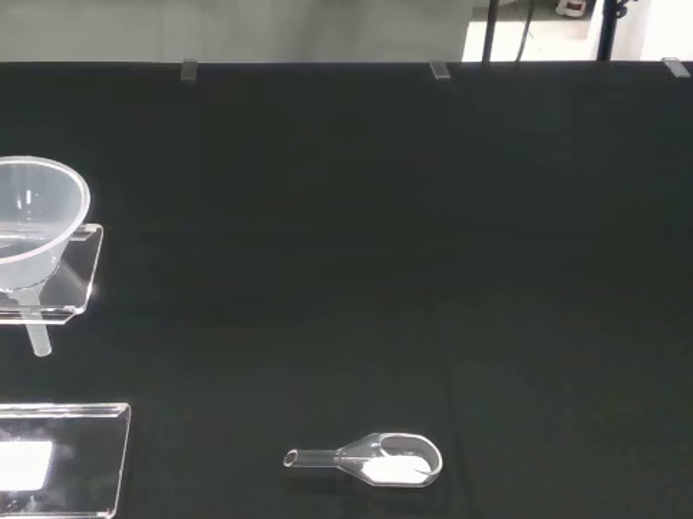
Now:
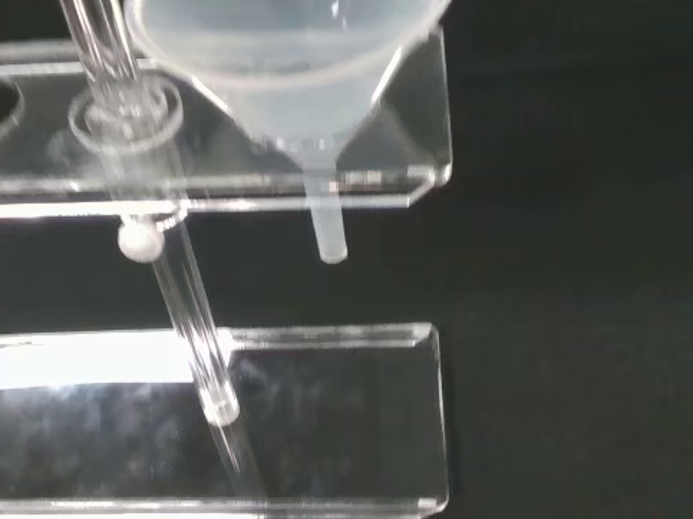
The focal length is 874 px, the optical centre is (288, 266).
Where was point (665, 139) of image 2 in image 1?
[304, 287]
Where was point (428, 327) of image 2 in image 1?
[125, 405]
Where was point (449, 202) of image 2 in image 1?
[154, 318]
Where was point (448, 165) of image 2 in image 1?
[83, 305]
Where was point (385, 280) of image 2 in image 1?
[104, 373]
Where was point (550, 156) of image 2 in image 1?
[230, 294]
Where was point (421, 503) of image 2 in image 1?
[98, 515]
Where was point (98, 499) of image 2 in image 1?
out of view
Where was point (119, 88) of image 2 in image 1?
out of view
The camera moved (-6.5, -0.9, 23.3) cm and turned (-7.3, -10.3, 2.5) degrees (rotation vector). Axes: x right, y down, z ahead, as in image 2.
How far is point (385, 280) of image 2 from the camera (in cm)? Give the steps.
Match in image 1: (104, 373)
Lens distortion: small
Without the rotation = (104, 373) rotated by (7.3, 10.3, -2.5) degrees = (267, 264)
Disparity in x = 267 - 385 = -118 px
Pixels from centre = 267 - 288 = -21 px
Depth = (focal length * move right - pixels from centre * move ahead) / disparity = (874 * (-6.5) - (-21) * 23.3) / (-118) = (-5681 - (-489.3)) / (-118) = -5191.7 / (-118) = 44.0 cm
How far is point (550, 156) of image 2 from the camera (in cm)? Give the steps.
Match in image 1: (230, 294)
Lens distortion: small
Without the rotation = (230, 294) rotated by (7.3, 10.3, -2.5) degrees = (387, 181)
Disparity in x = 387 - 550 = -163 px
Pixels from centre = 387 - 288 = 99 px
Depth = (focal length * move right - pixels from centre * move ahead) / disparity = (874 * (-6.5) - 99 * 23.3) / (-163) = (-5681 - 2306.7) / (-163) = -7987.7 / (-163) = 49.0 cm
